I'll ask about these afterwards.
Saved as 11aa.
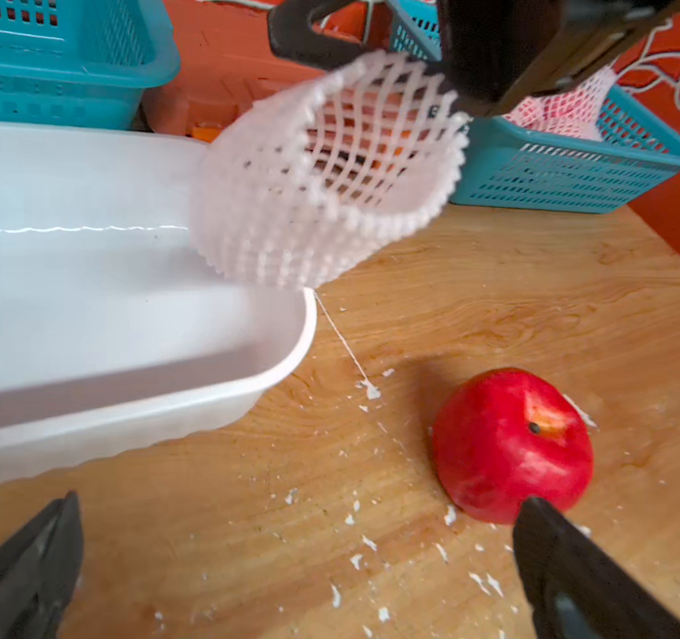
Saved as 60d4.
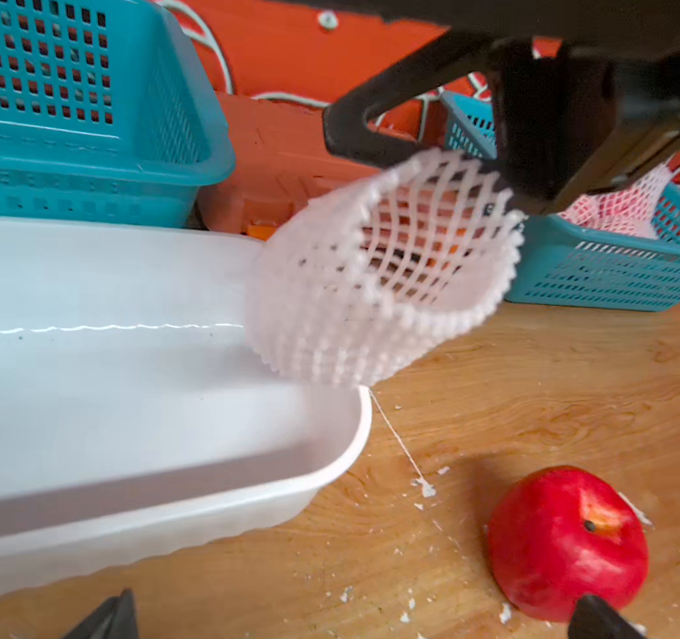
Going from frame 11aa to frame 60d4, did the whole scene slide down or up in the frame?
down

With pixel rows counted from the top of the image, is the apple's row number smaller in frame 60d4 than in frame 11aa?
no

